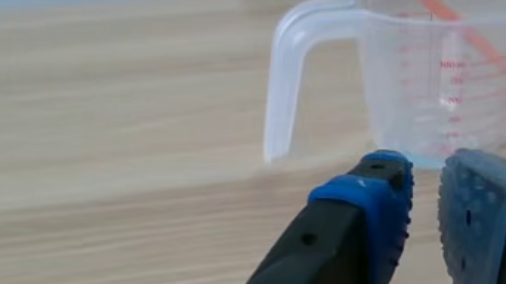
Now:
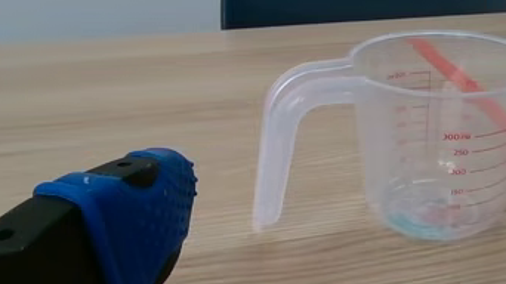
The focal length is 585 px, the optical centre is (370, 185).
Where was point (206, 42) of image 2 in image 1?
[219, 1]
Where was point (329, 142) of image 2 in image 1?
[338, 88]
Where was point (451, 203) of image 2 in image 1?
[451, 133]
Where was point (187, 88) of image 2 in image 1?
[202, 42]
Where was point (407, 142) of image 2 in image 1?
[406, 72]
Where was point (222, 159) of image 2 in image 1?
[236, 103]
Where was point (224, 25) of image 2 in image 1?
out of view
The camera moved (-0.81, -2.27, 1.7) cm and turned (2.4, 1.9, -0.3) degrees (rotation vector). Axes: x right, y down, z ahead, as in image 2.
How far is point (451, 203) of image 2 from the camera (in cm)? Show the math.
Match in image 1: (451, 133)
Lens distortion: small
Corrected for the turn = (451, 133) rotated by (-2.4, -1.9, 0.3) degrees = (431, 158)
Disparity in y = 158 − 203 = -45 px
Pixels from centre = 158 − 185 = -27 px
Depth = (focal length × move down − pixels from centre × move ahead) / disparity = (585 × (-2.27) − (-27) × 1.7) / (-45) = (-1327.95 − (-45.9)) / (-45) = -1282.05 / (-45) = 28.5 cm
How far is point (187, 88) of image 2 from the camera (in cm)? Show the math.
Match in image 1: (202, 42)
Lens distortion: small
Corrected for the turn = (202, 42) rotated by (-2.4, -1.9, 0.3) degrees = (183, 65)
Disparity in y = 65 − 88 = -23 px
Pixels from centre = 65 − 185 = -120 px
Depth = (focal length × move down − pixels from centre × move ahead) / disparity = (585 × (-2.27) − (-120) × 1.7) / (-23) = (-1327.95 − (-204)) / (-23) = -1123.95 / (-23) = 48.9 cm
